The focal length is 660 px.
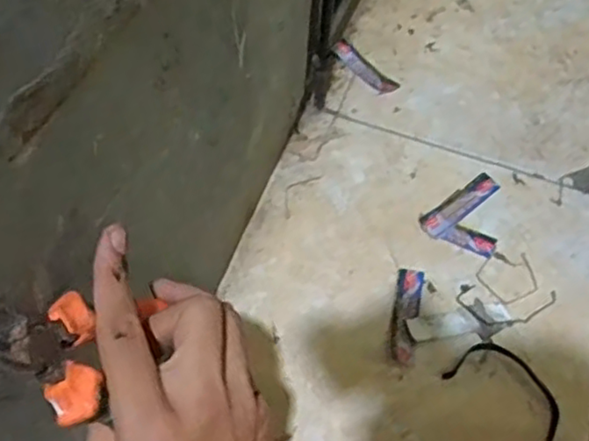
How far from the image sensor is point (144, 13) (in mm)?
296

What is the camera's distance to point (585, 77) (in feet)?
2.61

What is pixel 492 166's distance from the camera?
0.71 m

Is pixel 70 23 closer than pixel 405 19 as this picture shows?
Yes

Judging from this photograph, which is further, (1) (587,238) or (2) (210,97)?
(1) (587,238)

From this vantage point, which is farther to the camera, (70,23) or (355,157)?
(355,157)

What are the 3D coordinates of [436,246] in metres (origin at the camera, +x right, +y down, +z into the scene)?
(0.138, 0.025, 0.645)

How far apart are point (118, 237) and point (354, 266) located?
0.34 metres

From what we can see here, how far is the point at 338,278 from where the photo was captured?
0.62m

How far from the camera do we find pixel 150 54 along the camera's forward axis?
12.80 inches

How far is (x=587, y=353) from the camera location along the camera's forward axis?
59.7 cm

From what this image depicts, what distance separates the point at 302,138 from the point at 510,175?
8.79 inches

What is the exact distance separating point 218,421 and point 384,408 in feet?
0.94

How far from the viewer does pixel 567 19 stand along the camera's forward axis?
848 mm

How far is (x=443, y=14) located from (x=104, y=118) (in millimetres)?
633

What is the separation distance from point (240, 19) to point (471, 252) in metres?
0.33

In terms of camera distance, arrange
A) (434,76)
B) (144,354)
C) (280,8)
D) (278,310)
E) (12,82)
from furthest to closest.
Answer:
(434,76) > (278,310) > (280,8) > (144,354) > (12,82)

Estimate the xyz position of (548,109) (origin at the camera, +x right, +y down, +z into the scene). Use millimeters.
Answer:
(288, -126, 756)

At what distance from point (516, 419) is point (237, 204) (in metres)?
0.30

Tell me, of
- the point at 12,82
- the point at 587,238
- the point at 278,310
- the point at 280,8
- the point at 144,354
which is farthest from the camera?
the point at 587,238

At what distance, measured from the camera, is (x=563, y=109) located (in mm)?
756

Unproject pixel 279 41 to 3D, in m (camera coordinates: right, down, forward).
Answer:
(-0.012, -0.143, 0.531)

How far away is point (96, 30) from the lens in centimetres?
27.0
